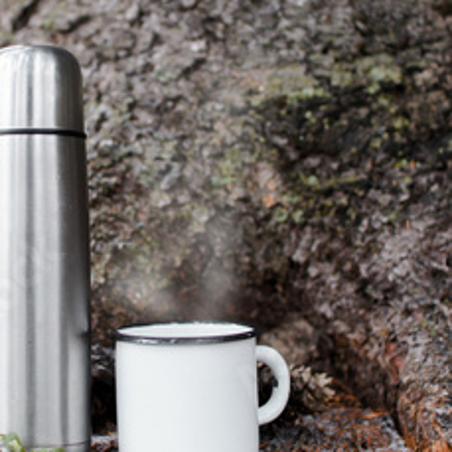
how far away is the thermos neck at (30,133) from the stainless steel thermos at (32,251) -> 7.1 cm
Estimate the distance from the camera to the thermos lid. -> 67.0 cm
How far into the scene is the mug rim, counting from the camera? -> 64.3 cm
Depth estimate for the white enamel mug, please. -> 64.3 cm
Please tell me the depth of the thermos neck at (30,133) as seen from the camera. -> 67.3 cm
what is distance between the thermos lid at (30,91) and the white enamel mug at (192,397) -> 20.5 cm
